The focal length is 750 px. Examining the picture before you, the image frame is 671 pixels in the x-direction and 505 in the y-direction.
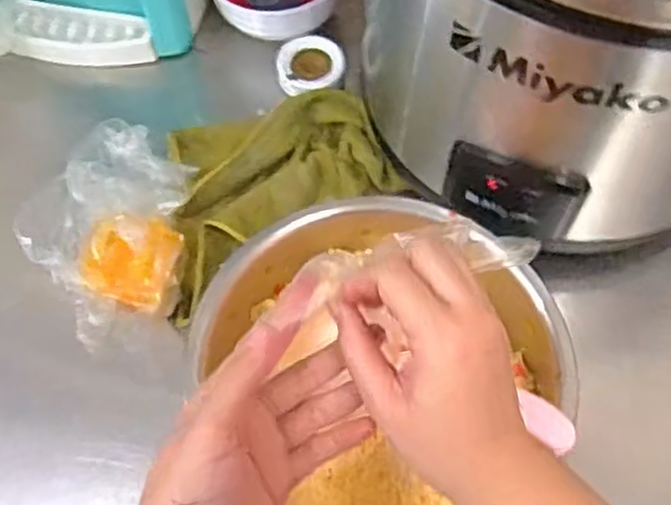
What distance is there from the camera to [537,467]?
1.208 feet

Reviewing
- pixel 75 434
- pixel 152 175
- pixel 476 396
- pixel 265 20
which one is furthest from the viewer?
pixel 265 20

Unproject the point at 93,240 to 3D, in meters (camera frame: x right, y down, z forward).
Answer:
(-0.221, -0.011, 0.684)

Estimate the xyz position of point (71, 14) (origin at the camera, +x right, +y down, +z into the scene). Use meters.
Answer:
(-0.281, -0.253, 0.797)

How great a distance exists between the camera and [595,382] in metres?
0.650

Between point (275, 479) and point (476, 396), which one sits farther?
point (275, 479)

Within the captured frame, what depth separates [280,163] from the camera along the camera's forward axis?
2.378 ft

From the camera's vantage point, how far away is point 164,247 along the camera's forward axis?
2.189 feet

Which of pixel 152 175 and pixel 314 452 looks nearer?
pixel 314 452

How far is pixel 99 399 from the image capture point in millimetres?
644

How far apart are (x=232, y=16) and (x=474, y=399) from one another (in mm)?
563

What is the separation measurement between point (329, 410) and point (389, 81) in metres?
0.350

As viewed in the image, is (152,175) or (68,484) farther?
(152,175)

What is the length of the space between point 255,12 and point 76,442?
18.04 inches

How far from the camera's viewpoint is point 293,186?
2.346 ft

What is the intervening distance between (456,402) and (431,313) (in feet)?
0.141

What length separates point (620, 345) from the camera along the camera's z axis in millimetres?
662

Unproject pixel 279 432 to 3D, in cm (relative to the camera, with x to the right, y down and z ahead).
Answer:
(-3.0, 9.5, 39.8)

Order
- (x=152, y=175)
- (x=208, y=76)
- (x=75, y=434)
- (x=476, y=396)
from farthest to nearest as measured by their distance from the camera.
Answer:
(x=208, y=76) > (x=152, y=175) > (x=75, y=434) > (x=476, y=396)

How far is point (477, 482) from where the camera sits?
1.183 feet

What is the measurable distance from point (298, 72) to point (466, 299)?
482 millimetres

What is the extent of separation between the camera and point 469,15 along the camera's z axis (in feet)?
1.792

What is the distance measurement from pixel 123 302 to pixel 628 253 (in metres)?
0.456
